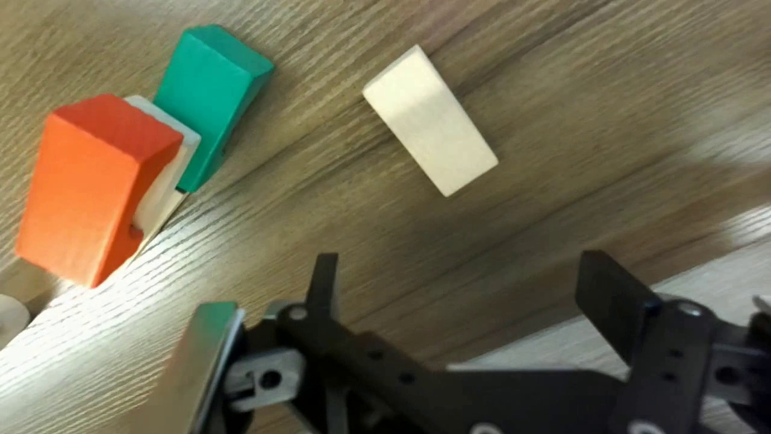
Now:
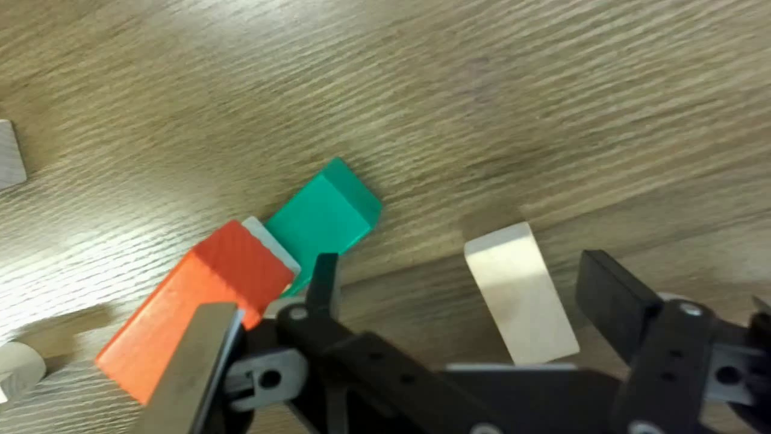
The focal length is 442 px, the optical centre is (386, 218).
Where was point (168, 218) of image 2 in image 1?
hidden
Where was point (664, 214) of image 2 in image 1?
[550, 1]
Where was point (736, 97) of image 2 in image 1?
out of view
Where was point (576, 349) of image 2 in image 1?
[494, 163]
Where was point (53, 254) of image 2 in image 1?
out of view
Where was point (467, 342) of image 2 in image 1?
[400, 189]
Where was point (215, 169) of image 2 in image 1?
[105, 70]
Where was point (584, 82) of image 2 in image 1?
out of view
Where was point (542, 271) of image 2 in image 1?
[443, 91]
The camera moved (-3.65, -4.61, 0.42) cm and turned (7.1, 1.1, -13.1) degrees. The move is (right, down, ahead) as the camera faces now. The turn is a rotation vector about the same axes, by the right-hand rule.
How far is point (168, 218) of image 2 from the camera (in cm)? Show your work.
In image 1: hidden, so can't triangulate
Depth by eye ≈ 21.0 cm
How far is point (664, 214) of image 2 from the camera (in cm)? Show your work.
In image 1: (550, 1)
Lens distortion: small
Without the rotation = (550, 1) rotated by (-7.1, -1.1, 13.1) degrees = (570, 105)
Parallax in y = 105 - 214 = -109 px
Pixels from centre = 105 - 218 = -113 px
Depth = (focal length * move down - pixels from centre * move ahead) / parallax = (442 * (-4.61) - (-113) * 0.42) / (-109) = (-2037.62 - (-47.46)) / (-109) = -1990.16 / (-109) = 18.3 cm
